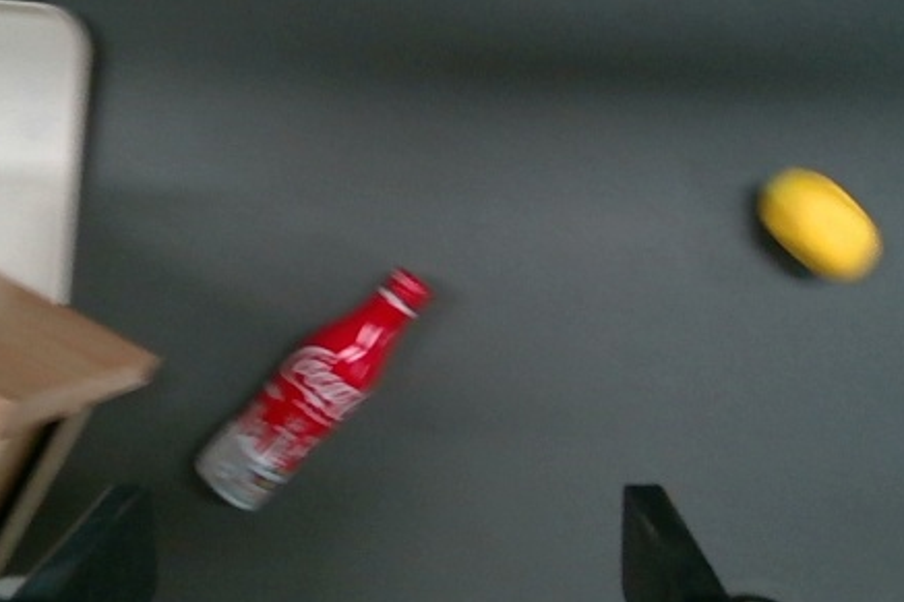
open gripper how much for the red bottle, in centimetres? 5.4 cm.
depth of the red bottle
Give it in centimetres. 49.6 cm.
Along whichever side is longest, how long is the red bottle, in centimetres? 19.6 cm.
